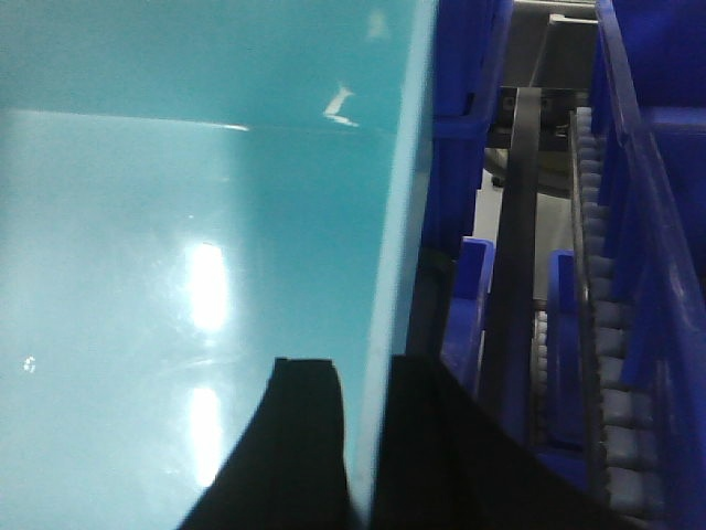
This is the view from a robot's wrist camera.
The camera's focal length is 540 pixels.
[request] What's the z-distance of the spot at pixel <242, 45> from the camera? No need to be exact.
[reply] 8 inches, roughly.
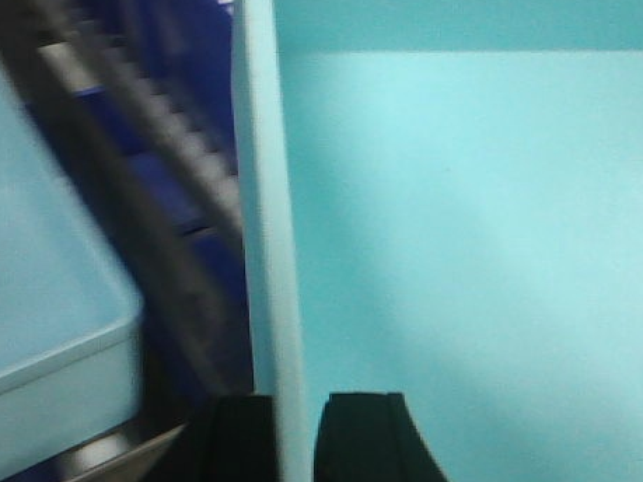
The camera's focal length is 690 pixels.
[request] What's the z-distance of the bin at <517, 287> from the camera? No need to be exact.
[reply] 8 inches, roughly.
